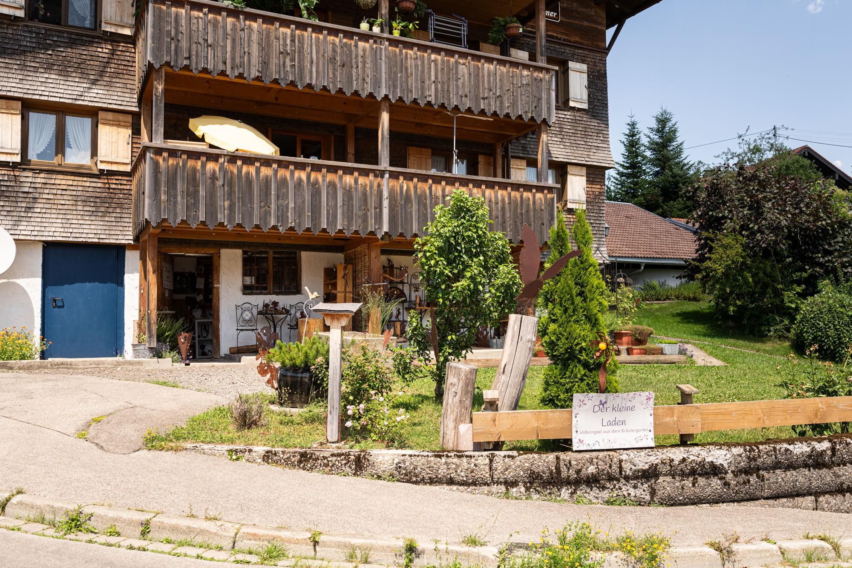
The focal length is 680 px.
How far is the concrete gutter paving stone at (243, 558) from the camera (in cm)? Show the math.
Edges: (228, 558), (259, 560)
Real size ≈ 22.6 cm
Apparent size = √((259 - 228)² + (560 - 558)²) = 31 px
Depth = focal length × real size / apparent size = 680 × 22.6 / 31 = 495.7 cm
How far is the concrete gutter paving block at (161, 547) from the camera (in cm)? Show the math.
Edges: (147, 545), (173, 549)
Real size ≈ 19.6 cm
Apparent size = √((173 - 147)² + (549 - 545)²) = 26 px
Depth = focal length × real size / apparent size = 680 × 19.6 / 26 = 512.6 cm
